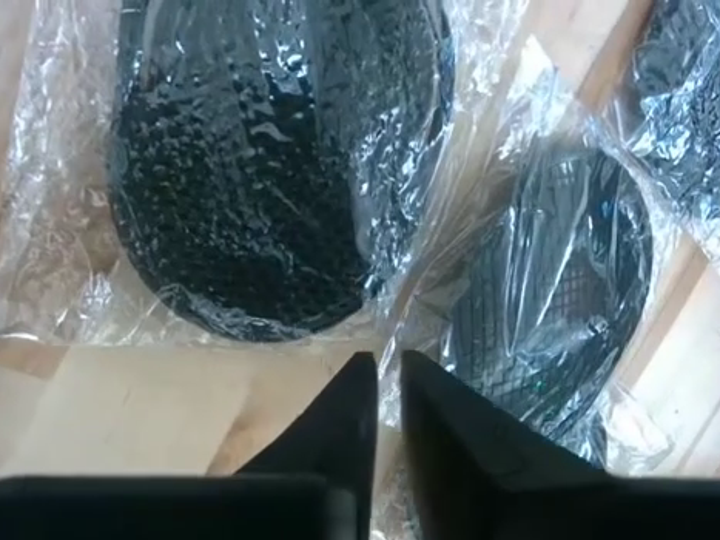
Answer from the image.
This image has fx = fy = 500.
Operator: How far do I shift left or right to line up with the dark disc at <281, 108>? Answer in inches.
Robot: Left by 1.0 inches.
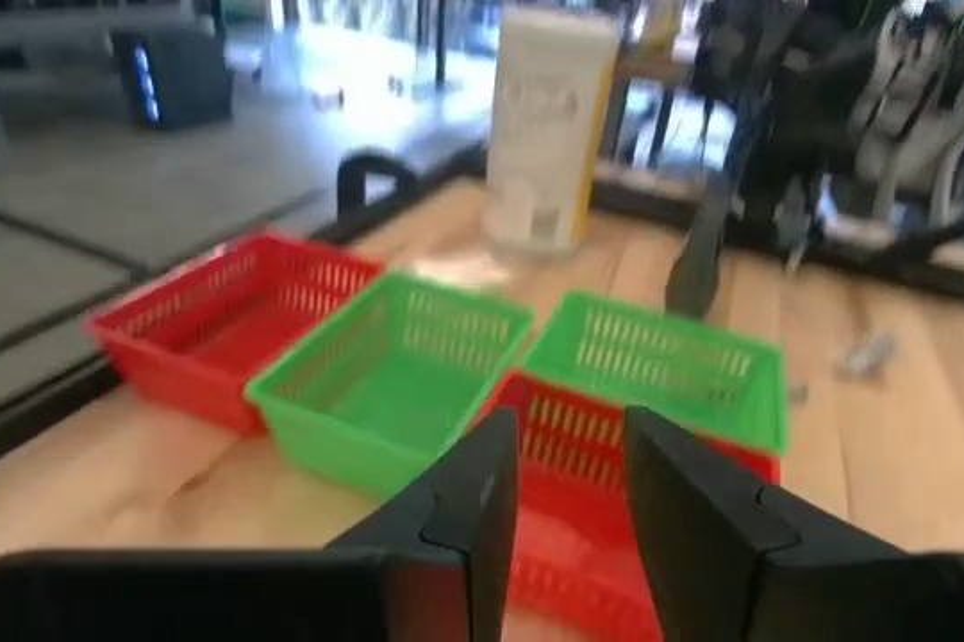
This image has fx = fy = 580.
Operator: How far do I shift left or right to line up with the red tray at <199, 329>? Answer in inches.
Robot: Left by 9.5 inches.
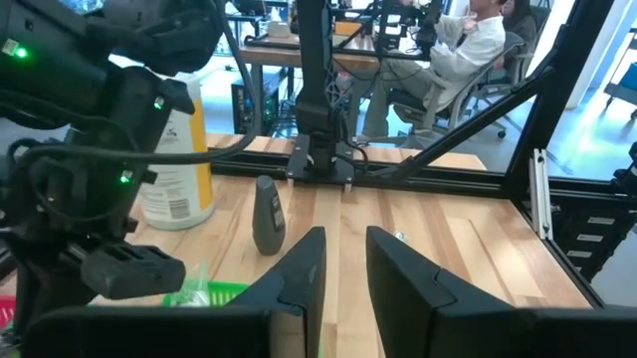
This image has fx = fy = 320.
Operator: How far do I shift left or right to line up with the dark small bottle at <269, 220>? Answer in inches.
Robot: Left by 3.0 inches.
